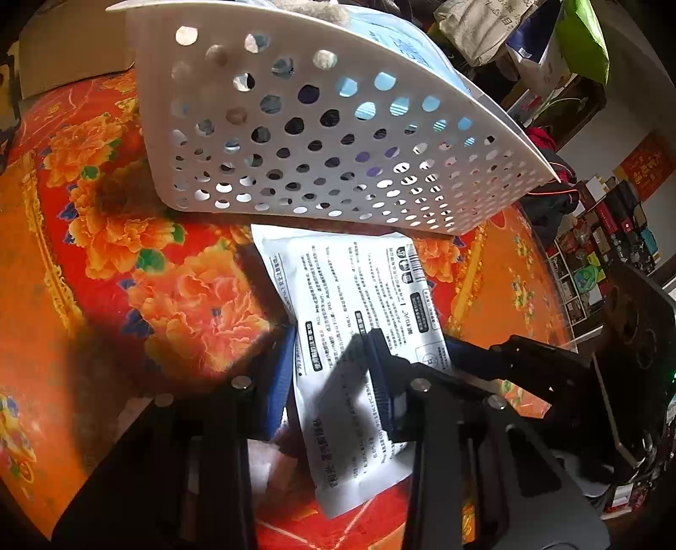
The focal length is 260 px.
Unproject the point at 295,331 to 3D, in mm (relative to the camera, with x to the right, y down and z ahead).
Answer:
(-17, 31, 124)

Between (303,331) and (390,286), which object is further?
(390,286)

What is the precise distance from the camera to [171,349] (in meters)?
0.108

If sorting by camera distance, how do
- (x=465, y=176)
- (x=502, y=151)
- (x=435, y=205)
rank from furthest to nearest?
(x=435, y=205), (x=465, y=176), (x=502, y=151)

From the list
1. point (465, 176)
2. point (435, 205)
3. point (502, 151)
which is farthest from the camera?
point (435, 205)

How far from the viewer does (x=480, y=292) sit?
0.743ft

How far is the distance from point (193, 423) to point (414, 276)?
0.143 m

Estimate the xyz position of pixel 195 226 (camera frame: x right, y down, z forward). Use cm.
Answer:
(-8.3, -2.6, 14.3)

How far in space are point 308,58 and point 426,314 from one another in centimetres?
14.7

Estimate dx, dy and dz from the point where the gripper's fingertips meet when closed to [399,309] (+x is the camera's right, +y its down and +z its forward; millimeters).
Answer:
(41, -10, 19)

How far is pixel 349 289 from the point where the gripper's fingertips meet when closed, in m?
0.028

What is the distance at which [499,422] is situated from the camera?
5.4cm

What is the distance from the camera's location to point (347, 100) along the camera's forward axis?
0.269 ft

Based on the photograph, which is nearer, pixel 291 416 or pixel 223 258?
pixel 291 416

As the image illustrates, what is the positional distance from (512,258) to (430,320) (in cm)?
24.4

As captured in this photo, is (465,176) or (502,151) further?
(465,176)

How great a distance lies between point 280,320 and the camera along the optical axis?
0.140 metres

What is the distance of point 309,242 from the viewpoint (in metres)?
0.144

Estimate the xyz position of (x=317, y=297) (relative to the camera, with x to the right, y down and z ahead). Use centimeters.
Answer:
(-0.7, 1.5, 13.4)

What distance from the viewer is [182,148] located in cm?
9.1

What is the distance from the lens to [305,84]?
0.074m

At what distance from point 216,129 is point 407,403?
0.399ft

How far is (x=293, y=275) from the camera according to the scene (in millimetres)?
135

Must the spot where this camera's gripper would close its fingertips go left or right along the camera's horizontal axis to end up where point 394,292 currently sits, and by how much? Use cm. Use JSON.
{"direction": "right", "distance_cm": 3.8}

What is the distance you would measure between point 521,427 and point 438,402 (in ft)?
0.095

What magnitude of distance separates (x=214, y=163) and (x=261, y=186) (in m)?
0.029

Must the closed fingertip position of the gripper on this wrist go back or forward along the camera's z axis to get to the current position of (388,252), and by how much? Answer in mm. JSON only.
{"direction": "forward", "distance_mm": 30}
